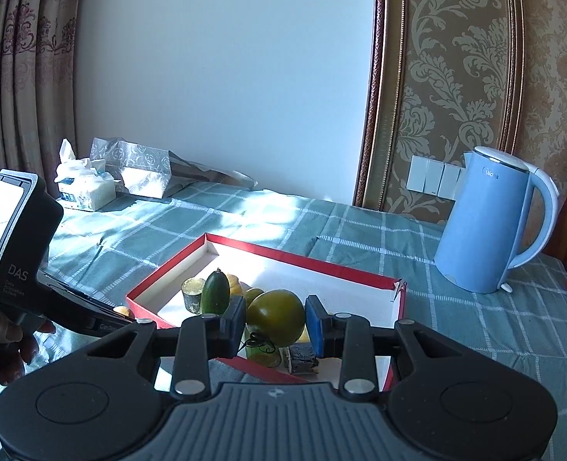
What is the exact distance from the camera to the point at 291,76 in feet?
2.298

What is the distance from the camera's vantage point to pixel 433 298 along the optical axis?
40.0 cm

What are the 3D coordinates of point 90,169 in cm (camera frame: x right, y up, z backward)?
(-45.3, 14.6, -56.0)

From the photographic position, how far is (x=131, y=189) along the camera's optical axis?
64.0 cm

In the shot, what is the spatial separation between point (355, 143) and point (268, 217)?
31.3cm

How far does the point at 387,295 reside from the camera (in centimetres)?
38.1

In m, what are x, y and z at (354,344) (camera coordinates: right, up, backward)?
(0.020, -0.032, -0.076)

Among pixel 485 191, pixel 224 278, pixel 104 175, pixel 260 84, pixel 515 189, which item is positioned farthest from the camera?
pixel 260 84

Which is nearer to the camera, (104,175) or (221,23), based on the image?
(104,175)

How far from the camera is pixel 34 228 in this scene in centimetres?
12.2

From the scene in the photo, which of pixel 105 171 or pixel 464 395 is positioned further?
pixel 105 171

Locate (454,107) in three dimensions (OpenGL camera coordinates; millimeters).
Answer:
(419, 300, -569)

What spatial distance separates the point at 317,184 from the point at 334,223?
0.724ft

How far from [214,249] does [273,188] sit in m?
0.409

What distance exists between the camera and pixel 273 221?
1.931 ft

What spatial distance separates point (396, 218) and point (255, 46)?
600 mm

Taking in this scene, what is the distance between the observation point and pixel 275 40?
0.672 metres

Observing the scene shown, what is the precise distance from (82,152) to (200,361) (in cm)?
143.6

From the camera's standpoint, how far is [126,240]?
0.478 m

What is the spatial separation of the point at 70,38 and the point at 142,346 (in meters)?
1.466

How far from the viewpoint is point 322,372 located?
0.278 m

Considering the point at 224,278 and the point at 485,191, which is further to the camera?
the point at 485,191

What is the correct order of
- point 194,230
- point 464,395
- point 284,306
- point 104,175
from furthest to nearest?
point 104,175
point 194,230
point 284,306
point 464,395
